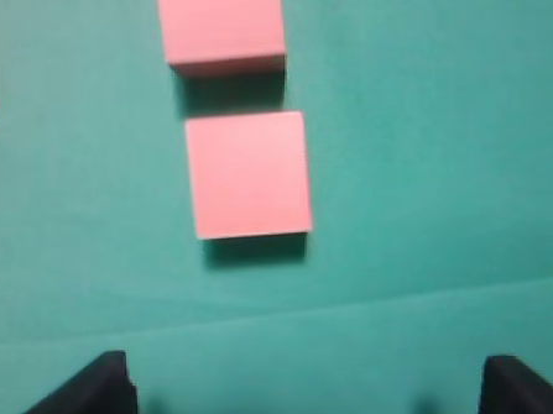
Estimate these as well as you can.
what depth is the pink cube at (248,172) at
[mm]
I'd say 152 mm.
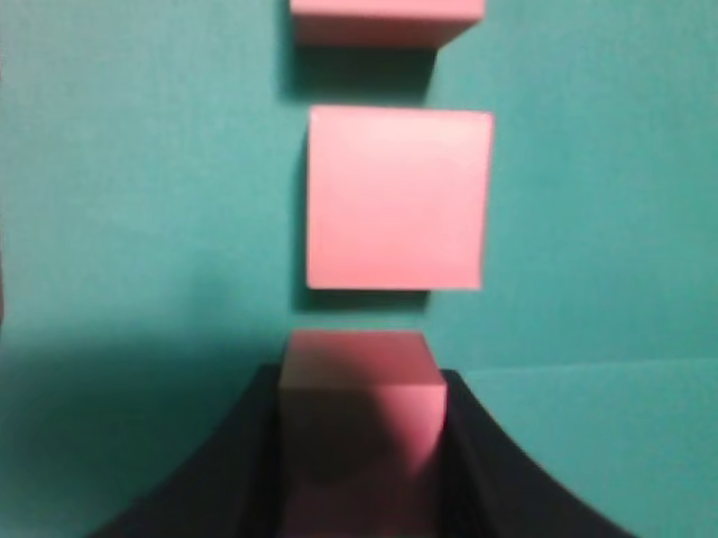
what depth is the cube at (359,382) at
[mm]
I'd say 96 mm.
